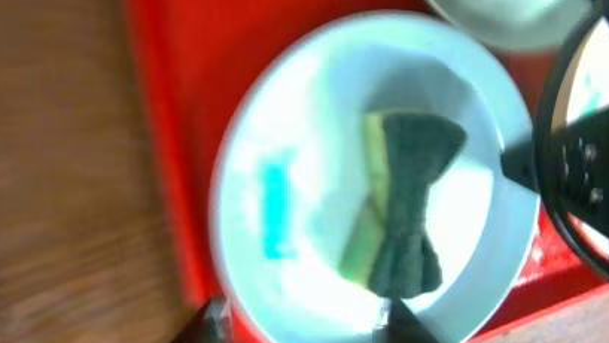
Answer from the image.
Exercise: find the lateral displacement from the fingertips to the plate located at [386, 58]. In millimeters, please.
43 mm to the right

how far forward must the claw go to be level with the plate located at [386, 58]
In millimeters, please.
approximately 185 mm

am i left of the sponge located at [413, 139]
yes

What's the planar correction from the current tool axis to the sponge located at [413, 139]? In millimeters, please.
60 mm to the right; 43 mm down

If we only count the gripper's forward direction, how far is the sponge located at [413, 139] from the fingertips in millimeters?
approximately 174 mm

